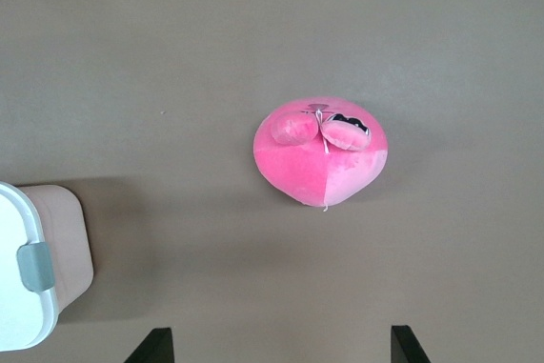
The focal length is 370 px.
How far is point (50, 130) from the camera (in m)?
0.610
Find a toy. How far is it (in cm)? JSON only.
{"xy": [322, 151], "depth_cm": 43.7}
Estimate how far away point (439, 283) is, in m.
0.620
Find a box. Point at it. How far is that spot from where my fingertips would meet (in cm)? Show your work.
Where the fingertips would meet: pixel (282, 332), depth ≈ 16.4 cm
Box: pixel (42, 264), depth ≈ 49.1 cm
Forward = object depth - fingertip depth = 49.1 - 16.4 = 32.7 cm
Right of the fingertips ≈ -34.5 cm
Down from the fingertips ≈ 3.0 cm
Total distance = √(forward² + right² + down²) = √(32.7² + (-34.5)² + 3.0²) = 47.6 cm
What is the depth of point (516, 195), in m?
0.589
